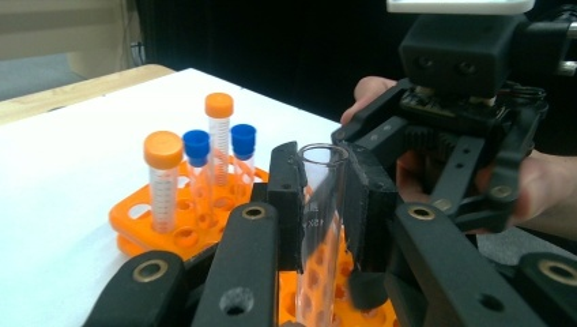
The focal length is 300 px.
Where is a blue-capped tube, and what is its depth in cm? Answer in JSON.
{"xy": [195, 138], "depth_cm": 17.6}
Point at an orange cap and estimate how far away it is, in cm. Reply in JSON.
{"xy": [162, 142], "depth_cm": 16.0}
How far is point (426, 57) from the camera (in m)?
0.132
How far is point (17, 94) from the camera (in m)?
1.595
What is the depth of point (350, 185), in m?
0.091
